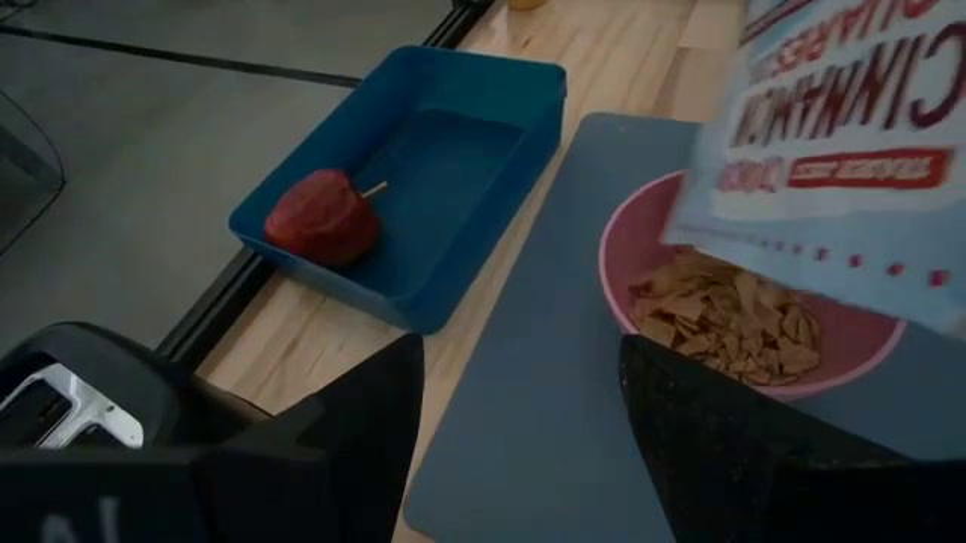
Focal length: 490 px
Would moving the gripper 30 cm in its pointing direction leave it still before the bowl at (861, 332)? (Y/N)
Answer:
N
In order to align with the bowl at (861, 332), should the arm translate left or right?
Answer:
right
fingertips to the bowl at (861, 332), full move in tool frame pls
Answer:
17.6 cm to the right, 5.3 cm down, 12.1 cm forward
